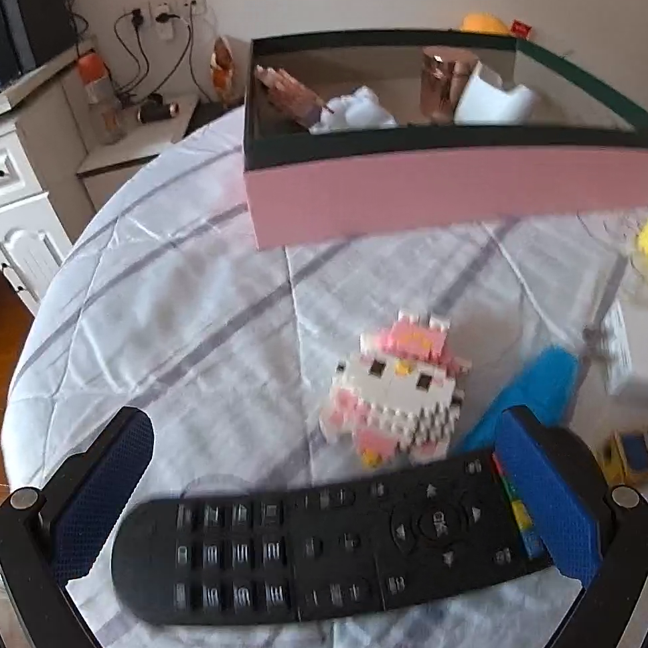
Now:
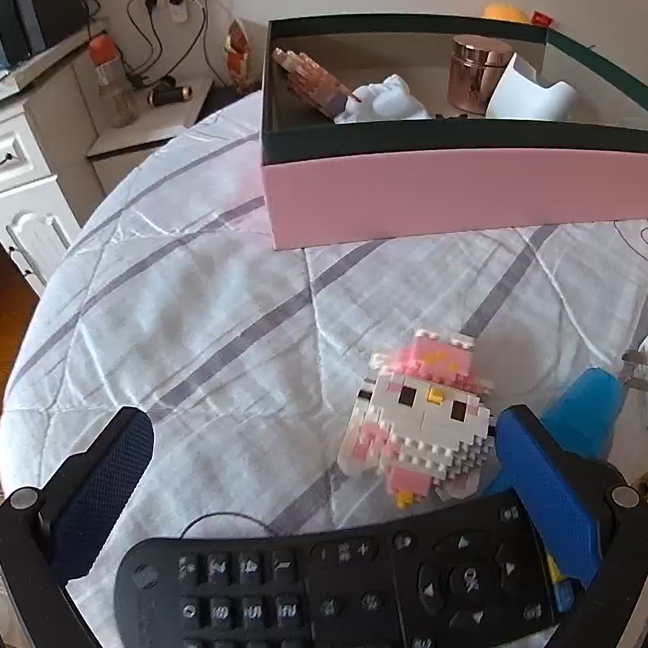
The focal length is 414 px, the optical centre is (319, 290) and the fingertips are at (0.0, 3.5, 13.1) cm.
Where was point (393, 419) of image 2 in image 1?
[361, 386]
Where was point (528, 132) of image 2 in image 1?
[491, 135]
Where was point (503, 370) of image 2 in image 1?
[469, 348]
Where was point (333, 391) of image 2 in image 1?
[310, 369]
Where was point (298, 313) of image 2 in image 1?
[279, 303]
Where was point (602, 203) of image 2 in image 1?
[566, 197]
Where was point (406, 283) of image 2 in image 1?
[377, 274]
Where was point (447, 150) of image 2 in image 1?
[414, 154]
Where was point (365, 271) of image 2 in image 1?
[339, 264]
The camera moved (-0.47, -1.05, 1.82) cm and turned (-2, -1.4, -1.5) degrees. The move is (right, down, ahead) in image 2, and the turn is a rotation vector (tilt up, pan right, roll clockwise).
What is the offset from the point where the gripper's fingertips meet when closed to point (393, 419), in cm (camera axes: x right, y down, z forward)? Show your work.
Match in image 1: (361, 386)
Lens distortion: too large to triangulate
Depth ≈ 10.7 cm
Right of the camera ≈ 2.0 cm
Down from the camera ≈ 3.5 cm
From the fingertips = (right, down, depth) - fingertips = (2.0, 3.5, 10.7) - (0.0, 3.5, 13.1) = (2.0, 0.0, -2.4) cm
Is that point where the fingertips would close? yes
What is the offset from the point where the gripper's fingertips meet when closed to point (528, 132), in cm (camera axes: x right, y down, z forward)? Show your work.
Match in image 1: (491, 135)
Lens distortion: too large to triangulate
Depth ≈ 15.4 cm
Right of the camera ≈ 9.1 cm
Down from the camera ≈ -6.9 cm
From the fingertips = (right, down, depth) - fingertips = (9.1, -6.9, 15.4) - (0.0, 3.5, 13.1) = (9.1, -10.4, 2.3) cm
Is that point where the fingertips would close? no
